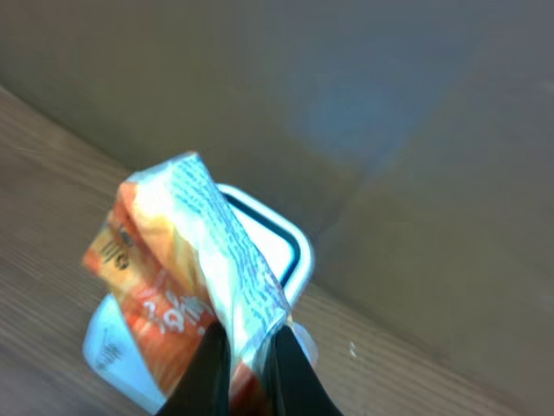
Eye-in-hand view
Question: Looking at this photo, what's the depth of pixel x=274, y=391?
Answer: 3.0 inches or so.

Question: How far from pixel x=272, y=52 is pixel x=274, y=391?
Answer: Around 8.1 inches.

Question: I need the actual distance from pixel x=251, y=122 to pixel x=304, y=135, not the on-screen one.
Answer: Best guess: 1.6 inches.

Question: In this image, is pixel x=251, y=122 over 7.2 inches away from the camera? Yes or no?
Answer: yes

Question: For this image, determine the depth of pixel x=539, y=279.
Answer: Maybe 10.0 inches.

Question: How far away does pixel x=180, y=85 sit from the point where this was shot?
Answer: It's about 11.0 inches away.

